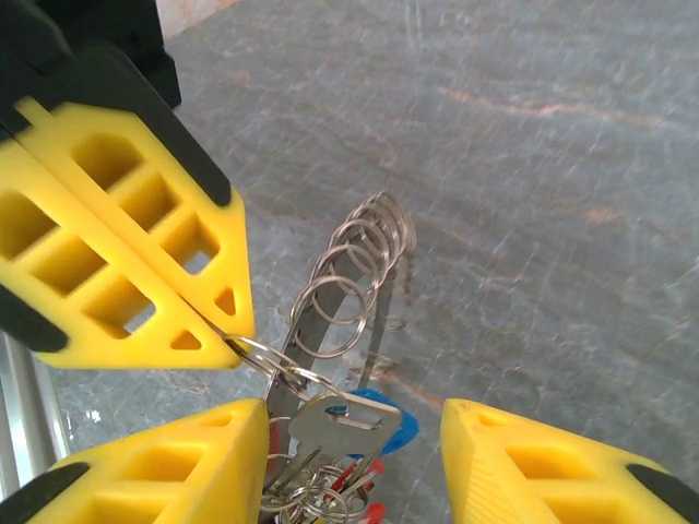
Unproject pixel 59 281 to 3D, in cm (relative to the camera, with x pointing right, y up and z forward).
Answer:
(-5.9, -0.5, 8.4)

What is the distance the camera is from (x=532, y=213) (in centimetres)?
29.5

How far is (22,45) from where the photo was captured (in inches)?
3.13

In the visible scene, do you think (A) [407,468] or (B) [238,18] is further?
(B) [238,18]

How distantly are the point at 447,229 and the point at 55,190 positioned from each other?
252 mm

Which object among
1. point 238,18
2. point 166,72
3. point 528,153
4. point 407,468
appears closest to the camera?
point 166,72

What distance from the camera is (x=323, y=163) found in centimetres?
36.3

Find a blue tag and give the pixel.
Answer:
(407, 430)

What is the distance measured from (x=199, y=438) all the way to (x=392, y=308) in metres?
0.209

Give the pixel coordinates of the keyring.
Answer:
[366,246]

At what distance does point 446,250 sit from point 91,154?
0.237 metres

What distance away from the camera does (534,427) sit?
76 mm

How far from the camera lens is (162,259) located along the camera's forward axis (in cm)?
9.0

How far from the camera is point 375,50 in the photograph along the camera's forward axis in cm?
44.4

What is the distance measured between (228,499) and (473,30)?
1.558 ft

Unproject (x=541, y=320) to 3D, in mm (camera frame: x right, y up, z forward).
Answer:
(111, -37, 252)

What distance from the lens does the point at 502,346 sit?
24.8 cm

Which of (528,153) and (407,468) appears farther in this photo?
(528,153)

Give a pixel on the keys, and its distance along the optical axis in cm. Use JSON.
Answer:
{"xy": [328, 420], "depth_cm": 10.5}

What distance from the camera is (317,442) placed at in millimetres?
111
